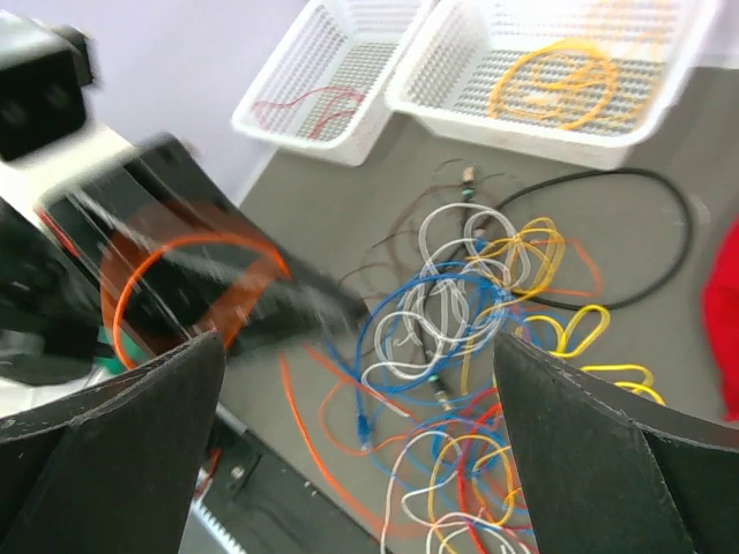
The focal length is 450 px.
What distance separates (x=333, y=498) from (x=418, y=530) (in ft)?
0.368

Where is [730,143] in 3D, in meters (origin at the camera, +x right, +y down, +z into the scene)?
(0.419, -0.159, 0.519)

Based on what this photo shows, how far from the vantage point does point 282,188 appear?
806 millimetres

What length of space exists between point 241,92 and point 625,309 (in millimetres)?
732

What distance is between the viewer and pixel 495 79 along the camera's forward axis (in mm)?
698

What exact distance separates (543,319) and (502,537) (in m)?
0.234

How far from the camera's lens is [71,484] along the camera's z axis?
71 millimetres

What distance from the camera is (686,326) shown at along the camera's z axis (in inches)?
18.21

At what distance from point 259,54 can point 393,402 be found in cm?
67.9

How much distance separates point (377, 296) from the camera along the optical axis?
0.633m

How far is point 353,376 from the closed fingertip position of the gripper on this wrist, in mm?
458

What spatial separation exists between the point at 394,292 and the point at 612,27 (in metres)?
0.469

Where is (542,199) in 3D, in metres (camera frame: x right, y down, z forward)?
(0.225, -0.107, 0.588)

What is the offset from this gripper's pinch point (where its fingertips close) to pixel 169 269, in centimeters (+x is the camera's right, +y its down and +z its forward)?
(-8.3, -2.5, 4.6)

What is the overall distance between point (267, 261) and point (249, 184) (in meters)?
0.715

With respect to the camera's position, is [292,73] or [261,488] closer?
[261,488]

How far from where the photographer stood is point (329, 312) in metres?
0.177

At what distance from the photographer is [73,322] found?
27.1 centimetres

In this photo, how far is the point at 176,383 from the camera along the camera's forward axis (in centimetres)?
11.1

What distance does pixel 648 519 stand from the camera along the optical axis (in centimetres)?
6.9

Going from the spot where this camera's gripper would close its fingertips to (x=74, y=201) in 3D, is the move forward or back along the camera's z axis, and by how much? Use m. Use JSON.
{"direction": "forward", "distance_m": 0.027}

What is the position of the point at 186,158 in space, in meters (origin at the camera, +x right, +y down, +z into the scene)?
(-0.082, -0.055, 0.201)

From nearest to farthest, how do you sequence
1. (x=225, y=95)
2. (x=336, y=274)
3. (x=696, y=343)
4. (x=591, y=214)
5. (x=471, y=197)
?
1. (x=696, y=343)
2. (x=591, y=214)
3. (x=471, y=197)
4. (x=336, y=274)
5. (x=225, y=95)

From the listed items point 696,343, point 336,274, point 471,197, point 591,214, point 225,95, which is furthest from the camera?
point 225,95

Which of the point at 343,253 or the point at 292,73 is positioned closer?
the point at 343,253

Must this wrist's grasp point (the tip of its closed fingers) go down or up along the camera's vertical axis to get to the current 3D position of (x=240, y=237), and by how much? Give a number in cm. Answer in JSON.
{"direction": "up", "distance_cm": 3.8}
